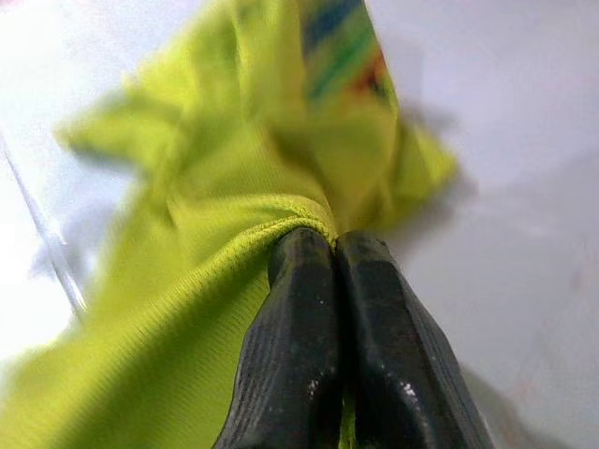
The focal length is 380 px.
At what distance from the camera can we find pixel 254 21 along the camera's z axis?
0.168m

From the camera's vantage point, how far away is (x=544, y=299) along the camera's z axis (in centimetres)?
16.1

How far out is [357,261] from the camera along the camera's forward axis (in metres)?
0.073

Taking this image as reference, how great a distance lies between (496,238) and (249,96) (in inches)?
5.25

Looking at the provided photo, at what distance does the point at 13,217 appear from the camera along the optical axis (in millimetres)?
212

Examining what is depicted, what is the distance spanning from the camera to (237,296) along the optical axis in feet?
0.306

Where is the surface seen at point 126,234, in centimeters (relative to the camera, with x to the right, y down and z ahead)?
(-9.3, 0.6, 19.7)

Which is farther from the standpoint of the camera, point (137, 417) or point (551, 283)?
point (551, 283)

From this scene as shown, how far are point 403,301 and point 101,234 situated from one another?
18.8 cm

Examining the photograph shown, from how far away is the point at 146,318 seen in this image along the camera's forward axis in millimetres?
86

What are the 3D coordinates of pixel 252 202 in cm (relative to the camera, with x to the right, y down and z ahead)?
(-1.5, -0.6, 11.4)

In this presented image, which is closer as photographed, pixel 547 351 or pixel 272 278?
pixel 272 278

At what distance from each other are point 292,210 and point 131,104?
0.208 m

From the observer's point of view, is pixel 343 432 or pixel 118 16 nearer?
pixel 343 432

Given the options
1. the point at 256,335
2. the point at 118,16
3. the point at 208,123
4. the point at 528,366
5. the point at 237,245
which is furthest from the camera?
the point at 118,16

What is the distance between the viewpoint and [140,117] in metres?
0.243

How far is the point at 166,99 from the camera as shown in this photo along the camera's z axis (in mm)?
235

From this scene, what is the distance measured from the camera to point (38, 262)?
19.2 cm

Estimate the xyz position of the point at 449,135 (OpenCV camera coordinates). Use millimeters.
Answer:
(90, -54, 230)

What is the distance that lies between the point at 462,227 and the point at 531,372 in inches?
2.75

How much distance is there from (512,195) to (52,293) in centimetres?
23.9

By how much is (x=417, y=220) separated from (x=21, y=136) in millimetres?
275

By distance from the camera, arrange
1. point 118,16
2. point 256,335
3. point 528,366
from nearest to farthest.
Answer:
point 256,335 < point 528,366 < point 118,16
